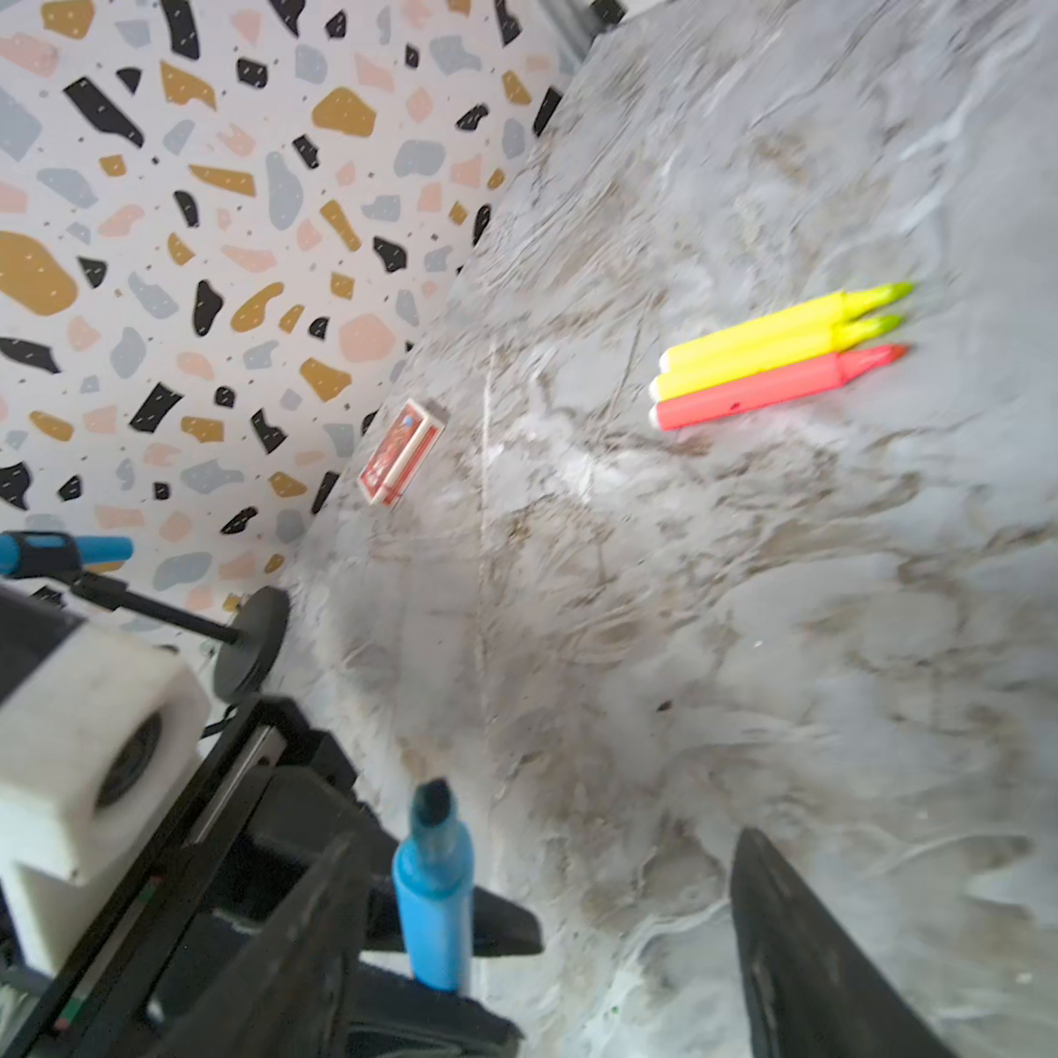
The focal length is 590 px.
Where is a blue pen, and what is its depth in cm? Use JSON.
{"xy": [434, 857], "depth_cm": 10.3}
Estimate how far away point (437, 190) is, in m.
0.675
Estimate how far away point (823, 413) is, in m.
0.265
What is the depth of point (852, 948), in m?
0.069
